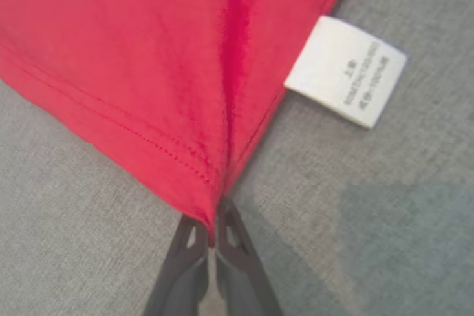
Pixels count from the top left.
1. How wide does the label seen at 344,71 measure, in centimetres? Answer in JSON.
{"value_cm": 3.0}
